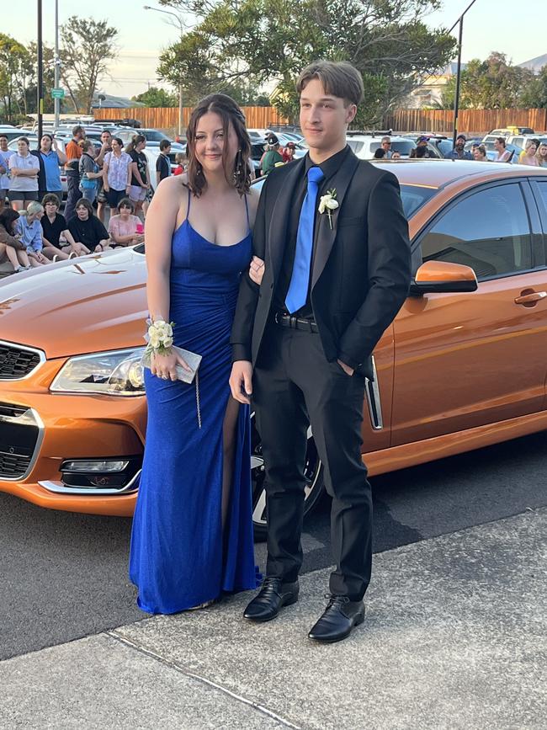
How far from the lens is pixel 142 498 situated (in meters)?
3.51

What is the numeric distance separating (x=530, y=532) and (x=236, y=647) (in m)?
1.76

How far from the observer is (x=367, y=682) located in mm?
3051

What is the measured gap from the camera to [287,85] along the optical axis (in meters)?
38.5

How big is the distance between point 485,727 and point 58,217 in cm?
988

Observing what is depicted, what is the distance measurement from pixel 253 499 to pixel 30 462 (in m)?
0.97

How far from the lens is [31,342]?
3.98 metres

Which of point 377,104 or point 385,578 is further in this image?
point 377,104

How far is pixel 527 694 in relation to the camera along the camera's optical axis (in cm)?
302

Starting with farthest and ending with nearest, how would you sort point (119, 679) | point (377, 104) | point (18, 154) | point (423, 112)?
point (423, 112) > point (377, 104) > point (18, 154) > point (119, 679)

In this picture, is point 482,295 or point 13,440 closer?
point 13,440

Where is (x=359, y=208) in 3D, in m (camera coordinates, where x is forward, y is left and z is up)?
(3.10, -0.28, 0.52)

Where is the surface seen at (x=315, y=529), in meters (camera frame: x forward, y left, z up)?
(4.38, -0.20, -0.76)

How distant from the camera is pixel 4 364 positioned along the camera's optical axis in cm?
403

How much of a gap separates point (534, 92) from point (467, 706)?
6538 centimetres

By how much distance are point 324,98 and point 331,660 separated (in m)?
1.88

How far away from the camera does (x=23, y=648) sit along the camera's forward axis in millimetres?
3229

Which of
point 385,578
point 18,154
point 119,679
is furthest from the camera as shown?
point 18,154

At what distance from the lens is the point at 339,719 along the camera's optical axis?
284 centimetres

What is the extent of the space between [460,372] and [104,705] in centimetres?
242

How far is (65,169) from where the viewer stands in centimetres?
2045

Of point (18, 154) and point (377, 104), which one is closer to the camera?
point (18, 154)

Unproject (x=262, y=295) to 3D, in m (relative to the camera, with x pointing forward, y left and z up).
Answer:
(3.29, 0.04, 0.24)
